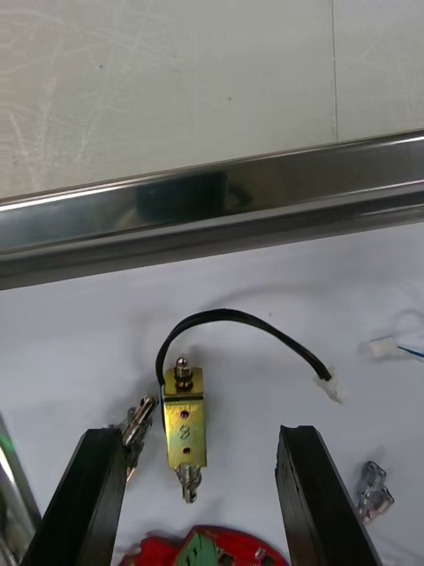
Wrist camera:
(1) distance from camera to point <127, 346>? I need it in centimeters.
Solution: 11.9 centimeters.
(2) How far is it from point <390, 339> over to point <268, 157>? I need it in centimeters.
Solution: 8.8 centimeters.
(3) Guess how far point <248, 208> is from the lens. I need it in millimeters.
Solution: 80 millimeters.
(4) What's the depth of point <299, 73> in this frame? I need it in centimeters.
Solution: 10.0 centimeters.
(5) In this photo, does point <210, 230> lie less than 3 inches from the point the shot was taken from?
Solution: No.
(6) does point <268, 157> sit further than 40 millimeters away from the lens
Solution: Yes.
